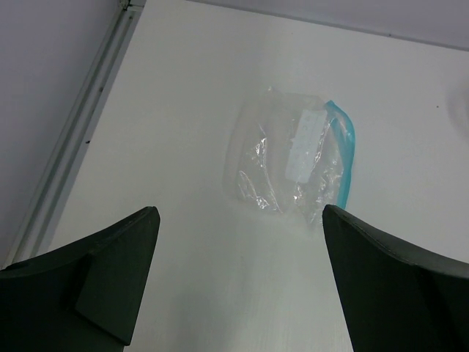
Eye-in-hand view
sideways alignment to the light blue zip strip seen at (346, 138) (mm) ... right 187
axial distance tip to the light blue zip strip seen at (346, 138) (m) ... 0.296
